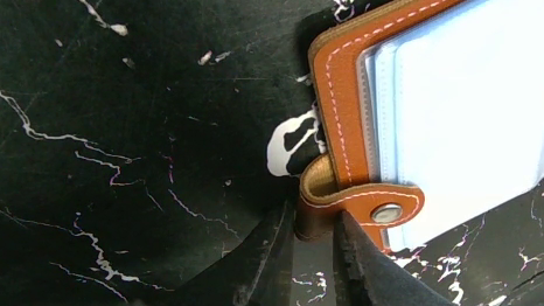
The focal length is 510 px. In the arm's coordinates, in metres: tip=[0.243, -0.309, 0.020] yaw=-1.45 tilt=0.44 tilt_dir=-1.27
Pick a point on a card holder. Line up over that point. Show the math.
Card holder: at (339, 188)
Where the gripper would land: (309, 212)
Offset right in the picture: about 0.008 m
Offset up in the picture: about 0.009 m
Picture right, in the arm's axes = (cos(yaw), sin(yaw)) = (cos(-1.45), sin(-1.45)) = (0.121, -0.993)
Picture up, in the arm's axes = (-sin(yaw), cos(yaw)) = (0.993, 0.121)
Move = offset right * picture right + offset up * picture up = 0.008 * (0.121, -0.993) + 0.009 * (0.993, 0.121) = (0.010, -0.007) m
Target = tip + move = (0.243, -0.309) + (0.010, -0.007) = (0.253, -0.316) m
Distance to move = sqrt(0.010^2 + (-0.007)^2) = 0.012 m
Lined up already (within 0.02 m)? 0.012 < 0.02, so yes
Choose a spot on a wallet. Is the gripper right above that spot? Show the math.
Wallet: at (434, 70)
Where the gripper would land: (309, 212)
Offset right in the picture: about 0.030 m
Offset up in the picture: about 0.047 m
Picture right, in the arm's axes = (cos(yaw), sin(yaw)) = (cos(-1.45), sin(-1.45)) = (0.121, -0.993)
Picture up, in the arm's axes = (-sin(yaw), cos(yaw)) = (0.993, 0.121)
Move = offset right * picture right + offset up * picture up = 0.030 * (0.121, -0.993) + 0.047 * (0.993, 0.121) = (0.050, -0.024) m
Target = tip + move = (0.243, -0.309) + (0.050, -0.024) = (0.293, -0.333) m
Distance to move = sqrt(0.050^2 + (-0.024)^2) = 0.055 m
Lined up (within 0.02 m)? 0.055 >= 0.02, so no
